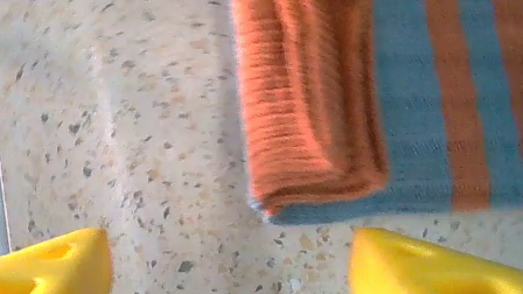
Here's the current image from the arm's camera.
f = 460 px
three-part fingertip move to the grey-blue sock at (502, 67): 84 mm right / 15 mm up / 60 mm forward
